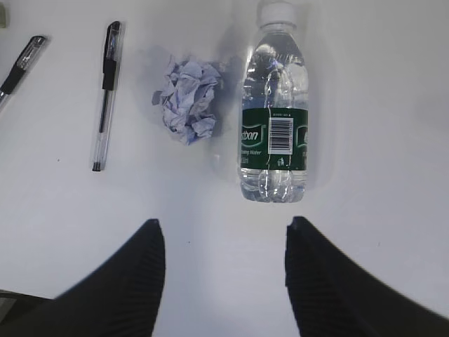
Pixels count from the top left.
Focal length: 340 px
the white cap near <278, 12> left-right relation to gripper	right
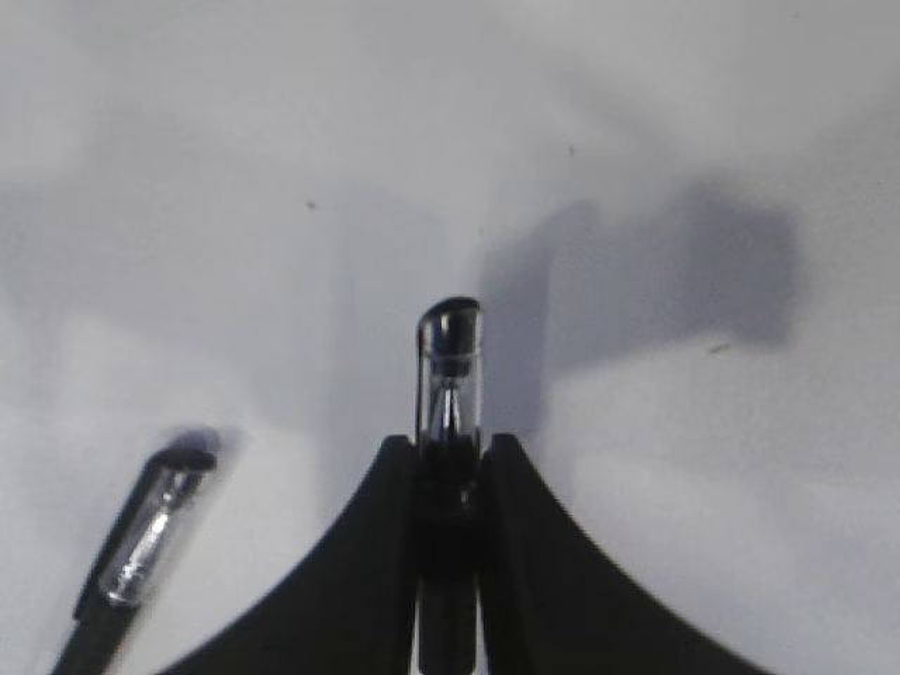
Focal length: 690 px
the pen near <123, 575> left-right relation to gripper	left
